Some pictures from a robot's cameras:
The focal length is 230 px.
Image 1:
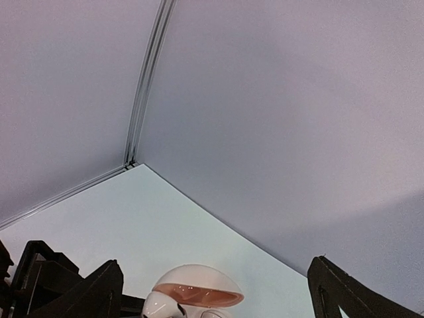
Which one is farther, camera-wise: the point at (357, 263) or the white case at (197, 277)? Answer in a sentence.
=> The point at (357, 263) is farther.
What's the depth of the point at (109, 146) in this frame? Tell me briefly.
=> 69.8 cm or so.
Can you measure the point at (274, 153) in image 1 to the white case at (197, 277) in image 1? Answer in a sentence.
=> I get 47.5 cm.
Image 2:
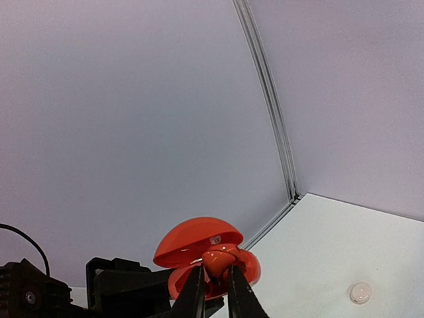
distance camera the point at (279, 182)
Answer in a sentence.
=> Its depth is about 78.2 cm.
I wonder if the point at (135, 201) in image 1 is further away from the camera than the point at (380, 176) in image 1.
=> Yes.
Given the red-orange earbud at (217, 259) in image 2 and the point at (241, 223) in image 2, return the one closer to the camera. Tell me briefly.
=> The red-orange earbud at (217, 259) in image 2, it seems.
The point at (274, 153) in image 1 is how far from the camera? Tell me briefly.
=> Roughly 53.6 cm.
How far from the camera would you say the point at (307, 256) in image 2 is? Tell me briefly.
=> Somewhere near 53.0 cm.
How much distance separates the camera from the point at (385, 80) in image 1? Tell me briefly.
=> 35.2 cm, roughly.
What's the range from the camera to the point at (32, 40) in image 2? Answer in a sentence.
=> That's 31.2 cm.
